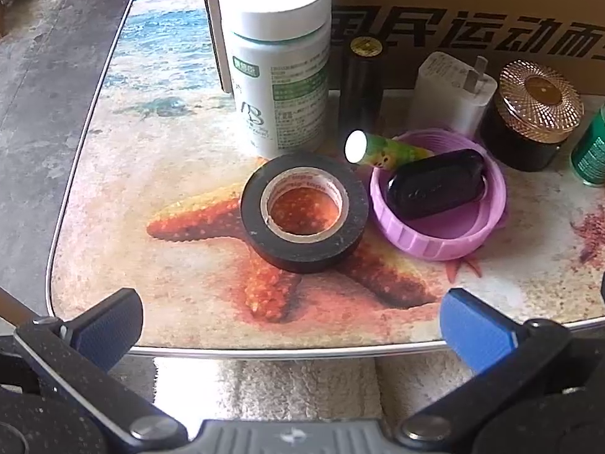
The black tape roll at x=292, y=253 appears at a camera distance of 24.7 cm.
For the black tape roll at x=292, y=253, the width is 7.2 cm.
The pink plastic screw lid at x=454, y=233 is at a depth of 25.8 cm.
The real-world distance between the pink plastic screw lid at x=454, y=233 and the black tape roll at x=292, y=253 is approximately 9.5 cm.
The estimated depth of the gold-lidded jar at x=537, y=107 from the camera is 25.7 cm.
